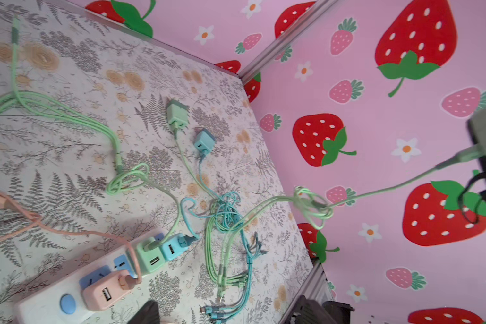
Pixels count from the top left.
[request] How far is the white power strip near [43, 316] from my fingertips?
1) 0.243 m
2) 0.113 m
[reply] 1
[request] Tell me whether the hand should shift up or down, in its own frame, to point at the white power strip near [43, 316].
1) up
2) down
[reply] 2
